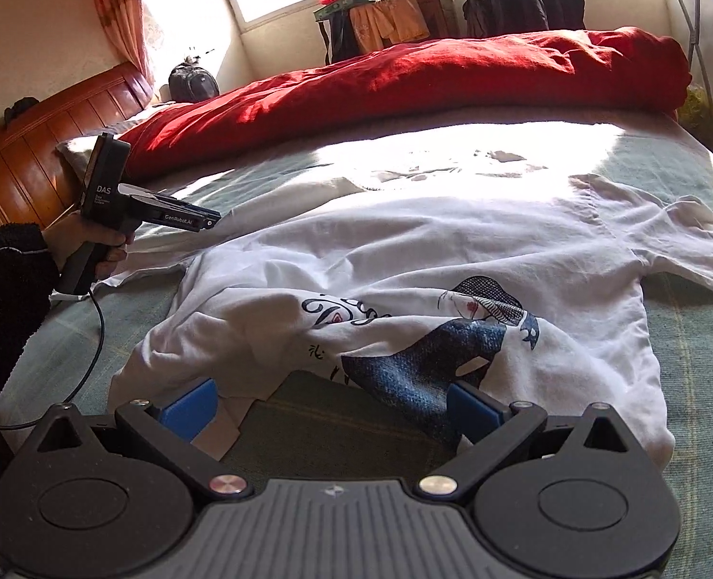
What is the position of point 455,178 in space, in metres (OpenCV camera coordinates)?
(0.111, -0.124, 0.374)

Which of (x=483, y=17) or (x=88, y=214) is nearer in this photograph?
(x=88, y=214)

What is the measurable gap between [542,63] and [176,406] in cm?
75.5

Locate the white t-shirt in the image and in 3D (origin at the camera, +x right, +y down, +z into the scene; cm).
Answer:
(442, 239), at (7.0, -4.1, 28.3)

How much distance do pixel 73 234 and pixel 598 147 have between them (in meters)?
0.657

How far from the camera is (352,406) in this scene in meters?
0.201

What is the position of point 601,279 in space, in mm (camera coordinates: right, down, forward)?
(175, -8, 210)

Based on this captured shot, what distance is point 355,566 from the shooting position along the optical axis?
0.038 m

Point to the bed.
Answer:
[681,392]

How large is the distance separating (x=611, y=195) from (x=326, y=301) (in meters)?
0.314

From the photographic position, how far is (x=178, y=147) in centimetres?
85.2

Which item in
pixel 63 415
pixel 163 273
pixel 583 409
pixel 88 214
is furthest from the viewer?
pixel 163 273

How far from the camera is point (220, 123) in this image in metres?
0.792

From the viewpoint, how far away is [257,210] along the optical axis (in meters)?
0.400

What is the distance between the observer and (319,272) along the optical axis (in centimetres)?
29.2

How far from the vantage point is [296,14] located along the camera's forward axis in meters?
1.927

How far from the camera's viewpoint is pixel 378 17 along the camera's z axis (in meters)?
1.376

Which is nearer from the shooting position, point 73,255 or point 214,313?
point 214,313

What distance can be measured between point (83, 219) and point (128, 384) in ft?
0.614
